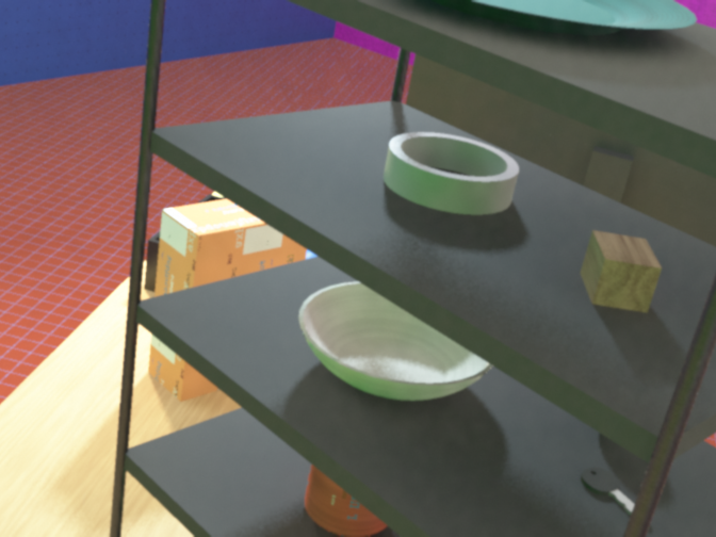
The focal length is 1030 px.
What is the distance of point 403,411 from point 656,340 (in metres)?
0.210

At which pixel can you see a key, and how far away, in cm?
(605, 486), 66.5 cm

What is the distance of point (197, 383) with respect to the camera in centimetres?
119.7

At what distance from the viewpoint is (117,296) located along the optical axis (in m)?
1.389

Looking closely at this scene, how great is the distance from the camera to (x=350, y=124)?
0.816 metres

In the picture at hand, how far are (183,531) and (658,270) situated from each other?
59.7 cm

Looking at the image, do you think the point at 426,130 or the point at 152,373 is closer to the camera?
the point at 426,130

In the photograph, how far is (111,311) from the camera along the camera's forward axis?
1351 mm

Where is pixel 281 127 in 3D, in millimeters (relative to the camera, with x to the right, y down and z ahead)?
(-58, -107, 780)

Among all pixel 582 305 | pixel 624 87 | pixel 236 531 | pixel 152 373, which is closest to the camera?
pixel 624 87

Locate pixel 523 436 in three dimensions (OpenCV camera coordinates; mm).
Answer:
(115, 116, 709)

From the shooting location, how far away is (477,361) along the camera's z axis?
749 millimetres

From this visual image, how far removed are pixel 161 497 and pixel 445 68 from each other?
2.711 ft

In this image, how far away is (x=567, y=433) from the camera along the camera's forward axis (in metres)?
0.721

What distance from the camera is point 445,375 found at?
0.756m

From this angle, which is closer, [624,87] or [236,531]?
[624,87]

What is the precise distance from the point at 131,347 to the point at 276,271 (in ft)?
0.467

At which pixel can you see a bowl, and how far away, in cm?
(384, 345), 78.2 cm

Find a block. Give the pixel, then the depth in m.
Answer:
[620,271], 0.581 m

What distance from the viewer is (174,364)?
3.896ft
